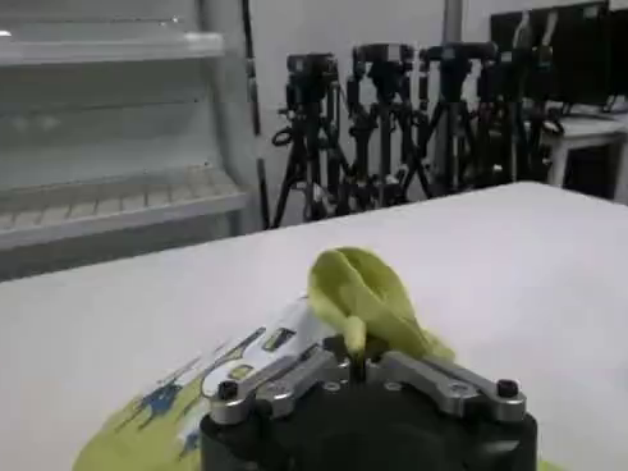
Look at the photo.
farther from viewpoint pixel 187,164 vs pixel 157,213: Pixel 187,164
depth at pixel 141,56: 94.0 cm
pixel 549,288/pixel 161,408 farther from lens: Pixel 549,288
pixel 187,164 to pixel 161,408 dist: 114.5 cm
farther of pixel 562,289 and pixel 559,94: Pixel 559,94
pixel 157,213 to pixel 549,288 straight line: 84.5 cm
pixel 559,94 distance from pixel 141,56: 161.9 cm
